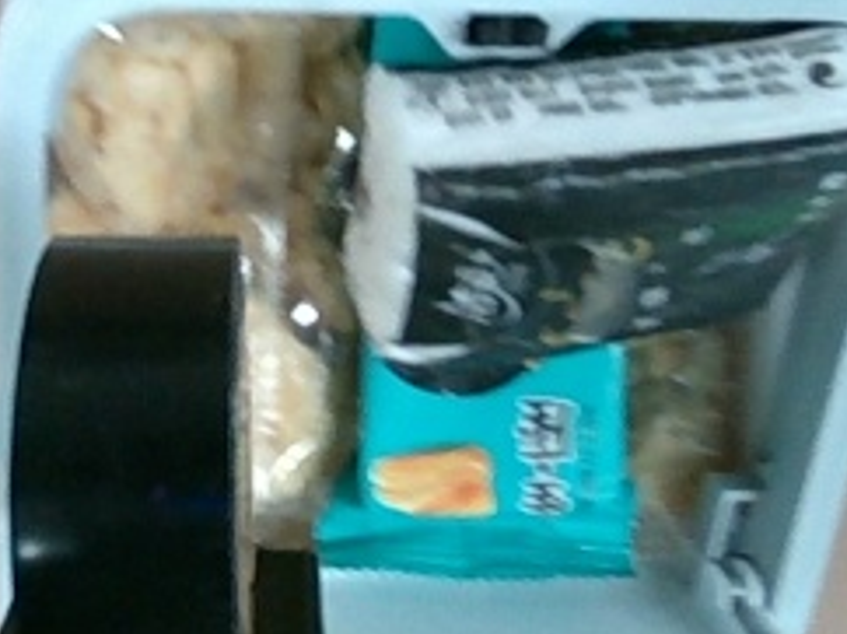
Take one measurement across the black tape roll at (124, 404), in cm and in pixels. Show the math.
True span ≈ 2.1 cm
Opposite edges: (11, 512), (235, 510)
Span in the image = √((235 - 11)² + (512 - 510)²) = 224 px
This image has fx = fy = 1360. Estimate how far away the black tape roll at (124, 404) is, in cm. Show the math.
Distance from the camera = focal length · true span / span in the image = 1360 · 2.1 / 224 = 12.8 cm
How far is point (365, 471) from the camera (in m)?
0.236
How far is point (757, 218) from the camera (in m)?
0.198
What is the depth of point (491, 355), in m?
0.219
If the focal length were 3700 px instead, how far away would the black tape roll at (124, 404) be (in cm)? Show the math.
Distance from the camera = focal length · true span / span in the image = 3700 · 2.1 / 224 = 34.7 cm
